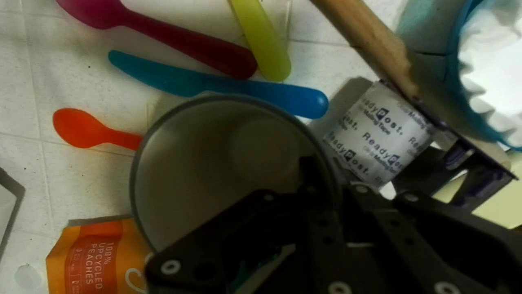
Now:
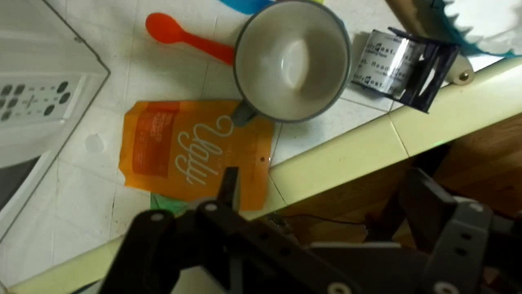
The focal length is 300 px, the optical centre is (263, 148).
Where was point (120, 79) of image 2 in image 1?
[40, 195]
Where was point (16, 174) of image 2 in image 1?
out of view
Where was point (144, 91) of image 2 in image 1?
[75, 207]
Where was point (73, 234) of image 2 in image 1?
out of view
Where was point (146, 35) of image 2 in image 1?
[57, 139]
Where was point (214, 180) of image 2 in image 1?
out of view
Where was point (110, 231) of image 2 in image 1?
out of view
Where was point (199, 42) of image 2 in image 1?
[131, 141]
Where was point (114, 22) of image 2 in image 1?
[12, 126]
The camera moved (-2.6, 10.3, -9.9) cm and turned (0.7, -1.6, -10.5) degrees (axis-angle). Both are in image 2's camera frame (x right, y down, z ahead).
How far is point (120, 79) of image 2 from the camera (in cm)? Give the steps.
Match in image 1: (40, 195)
Lens distortion: small
Corrected for the turn = (40, 195) rotated by (-0.7, 1.6, 10.5) degrees = (47, 158)
Parallax in y = 158 - 79 = 79 px
Pixels from centre = 158 - 148 = 10 px
Depth = (focal length * move down - pixels from centre * move ahead) / parallax = (300 * 10.3 - 10 * (-9.9)) / 79 = (3090 - (-99)) / 79 = 3189 / 79 = 40.4 cm
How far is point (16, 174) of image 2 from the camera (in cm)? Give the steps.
Match in image 1: out of view, so can't triangulate
Depth by eye: about 40.3 cm
